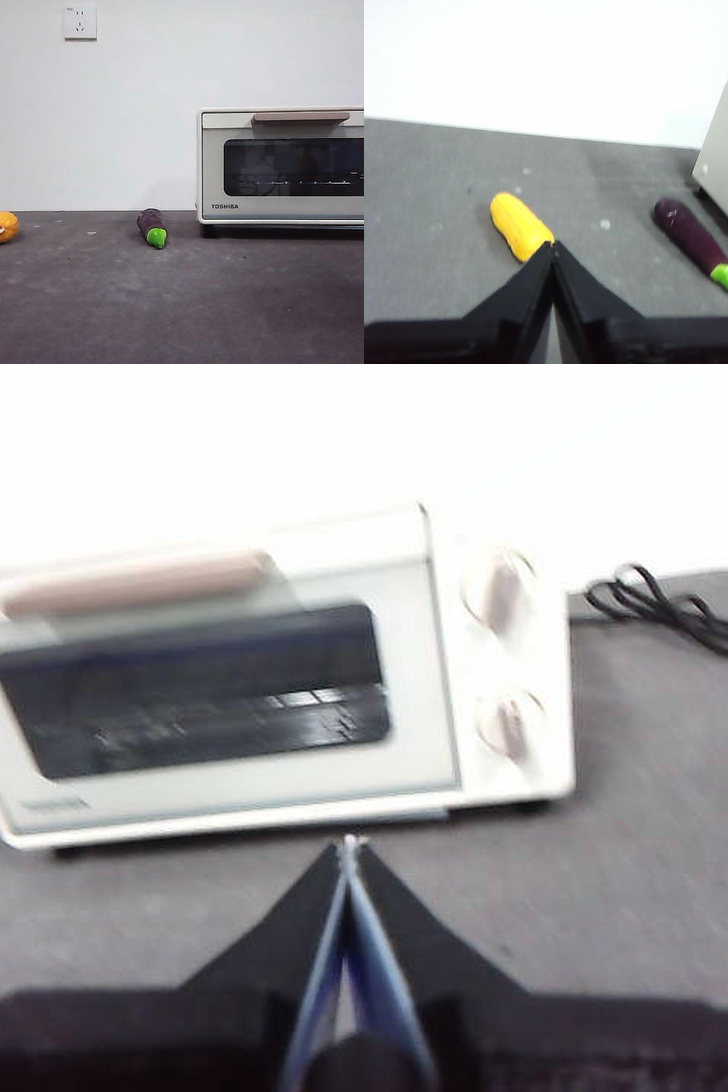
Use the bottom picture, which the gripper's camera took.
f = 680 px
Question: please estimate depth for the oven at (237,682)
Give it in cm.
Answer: 38.3

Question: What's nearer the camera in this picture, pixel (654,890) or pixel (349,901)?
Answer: pixel (349,901)

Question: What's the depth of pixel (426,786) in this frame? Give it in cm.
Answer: 40.6

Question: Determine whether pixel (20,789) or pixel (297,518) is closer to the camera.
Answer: pixel (297,518)

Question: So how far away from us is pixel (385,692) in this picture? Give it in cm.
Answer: 38.0

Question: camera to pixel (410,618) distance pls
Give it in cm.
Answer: 35.8

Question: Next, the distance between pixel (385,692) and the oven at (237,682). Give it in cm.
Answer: 8.4

